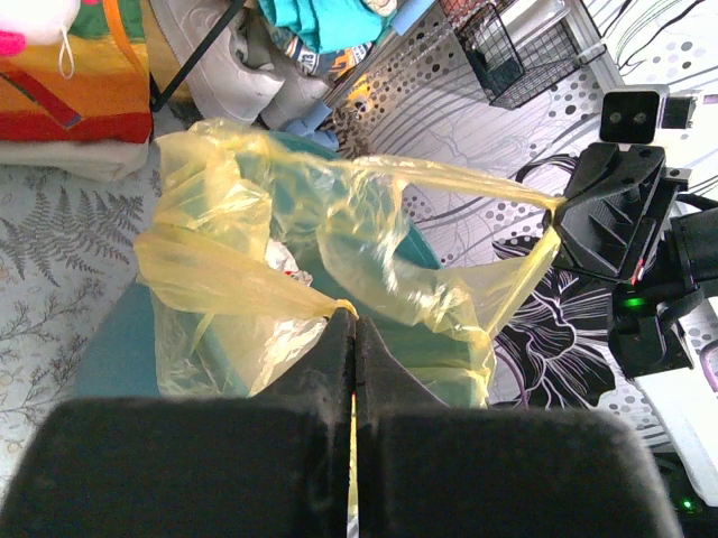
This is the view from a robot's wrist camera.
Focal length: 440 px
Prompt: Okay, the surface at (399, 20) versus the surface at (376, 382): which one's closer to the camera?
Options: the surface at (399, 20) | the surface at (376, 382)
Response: the surface at (376, 382)

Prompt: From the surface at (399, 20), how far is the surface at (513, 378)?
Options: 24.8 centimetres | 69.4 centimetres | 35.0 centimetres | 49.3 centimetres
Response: 69.4 centimetres

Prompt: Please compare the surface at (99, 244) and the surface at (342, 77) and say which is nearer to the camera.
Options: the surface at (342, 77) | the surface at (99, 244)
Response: the surface at (99, 244)

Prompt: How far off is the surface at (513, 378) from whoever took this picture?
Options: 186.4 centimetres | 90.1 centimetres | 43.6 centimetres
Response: 90.1 centimetres

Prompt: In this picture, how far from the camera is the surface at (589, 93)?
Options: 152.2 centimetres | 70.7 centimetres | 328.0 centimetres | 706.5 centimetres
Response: 70.7 centimetres

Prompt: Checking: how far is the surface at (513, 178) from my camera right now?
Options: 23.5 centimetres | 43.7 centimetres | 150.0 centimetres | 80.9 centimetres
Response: 80.9 centimetres

